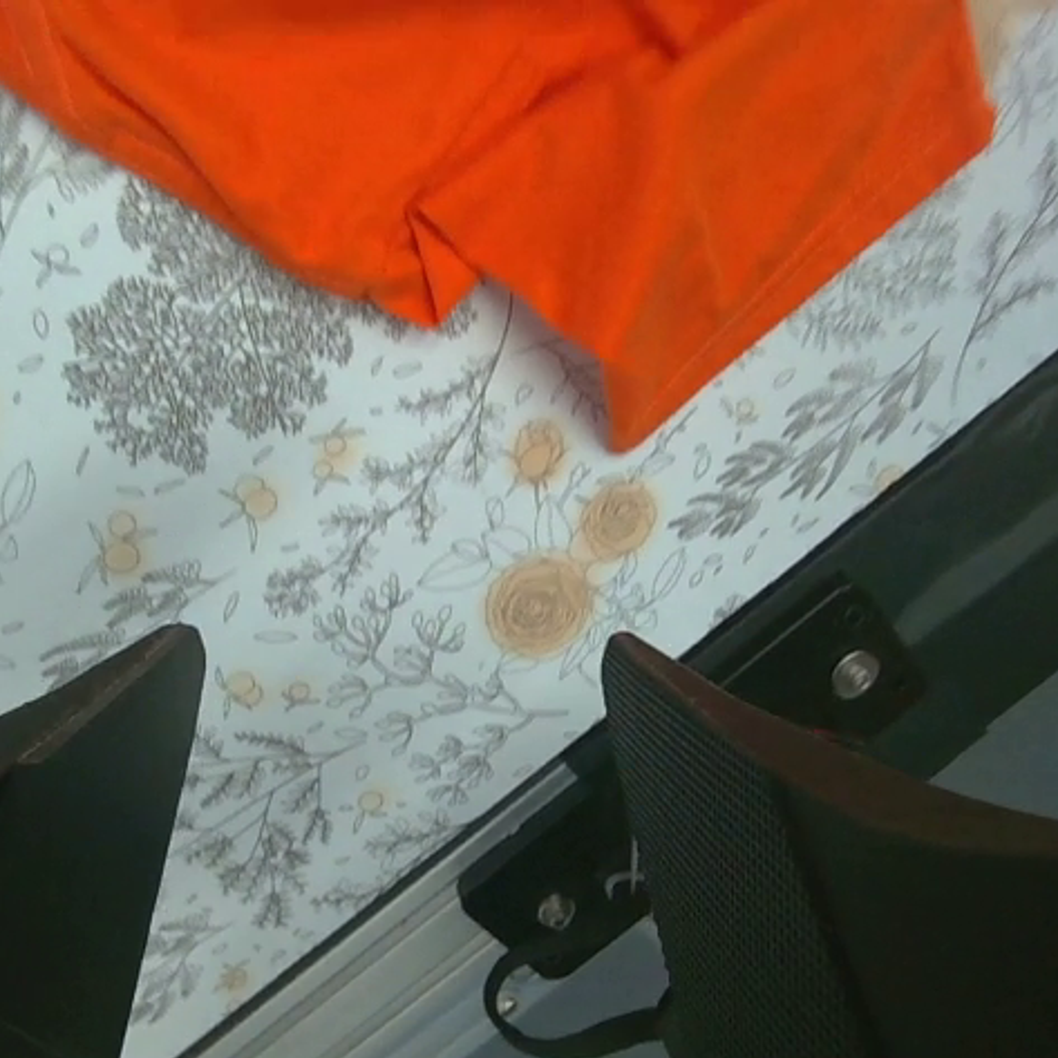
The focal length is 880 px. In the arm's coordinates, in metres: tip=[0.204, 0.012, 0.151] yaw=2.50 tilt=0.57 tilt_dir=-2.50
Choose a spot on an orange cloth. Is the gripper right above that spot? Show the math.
Orange cloth: at (660, 168)
Where the gripper would land: (323, 457)
Offset right in the image ~ 0.094 m
Offset up in the image ~ 0.085 m
Image right, in the arm's axes = (cos(yaw), sin(yaw)) = (cos(2.50), sin(2.50)) = (-0.801, 0.598)
Image up, in the arm's axes = (-sin(yaw), cos(yaw)) = (-0.598, -0.801)
Move = offset right * image right + offset up * image up = 0.094 * (-0.801, 0.598) + 0.085 * (-0.598, -0.801) = (-0.126, -0.012) m
Goal = tip + move = (0.204, 0.012) + (-0.126, -0.012) = (0.078, 0.000) m
Distance to move = sqrt((-0.126)**2 + (-0.012)**2) = 0.127 m
Lined up (within 0.02 m)? 0.127 >= 0.02, so no
